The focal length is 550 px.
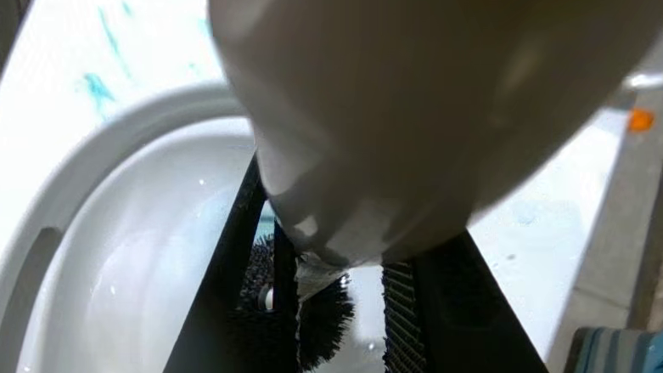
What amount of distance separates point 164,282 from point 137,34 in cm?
21.5

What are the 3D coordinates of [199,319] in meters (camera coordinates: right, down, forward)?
(-0.020, 0.020, 0.082)

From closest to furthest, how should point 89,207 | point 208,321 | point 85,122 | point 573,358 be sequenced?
point 208,321 < point 85,122 < point 89,207 < point 573,358

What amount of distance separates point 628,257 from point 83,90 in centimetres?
71.9

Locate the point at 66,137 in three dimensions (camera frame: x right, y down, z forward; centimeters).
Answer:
(-17.2, -3.2, 34.1)

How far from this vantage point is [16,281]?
34.3cm

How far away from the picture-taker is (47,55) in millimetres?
350

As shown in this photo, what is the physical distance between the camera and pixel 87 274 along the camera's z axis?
410mm

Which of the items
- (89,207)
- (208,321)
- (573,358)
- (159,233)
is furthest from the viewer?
(573,358)

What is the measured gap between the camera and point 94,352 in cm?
42.1

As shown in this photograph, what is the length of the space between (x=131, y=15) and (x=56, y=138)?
96mm

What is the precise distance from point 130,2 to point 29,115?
101mm

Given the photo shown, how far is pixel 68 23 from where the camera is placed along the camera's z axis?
0.355 m

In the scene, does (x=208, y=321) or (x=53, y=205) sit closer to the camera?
(x=208, y=321)

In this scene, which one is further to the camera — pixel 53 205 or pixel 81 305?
pixel 81 305

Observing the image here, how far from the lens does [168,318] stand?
46.5cm

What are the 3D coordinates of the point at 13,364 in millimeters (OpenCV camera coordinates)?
(-217, 121, 355)

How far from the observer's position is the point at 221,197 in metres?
0.480

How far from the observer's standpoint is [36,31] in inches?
13.87

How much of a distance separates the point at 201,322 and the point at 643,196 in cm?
83.6

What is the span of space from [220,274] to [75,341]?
14.88 inches

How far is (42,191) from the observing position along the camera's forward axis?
0.335m

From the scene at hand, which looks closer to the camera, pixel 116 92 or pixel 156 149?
pixel 116 92
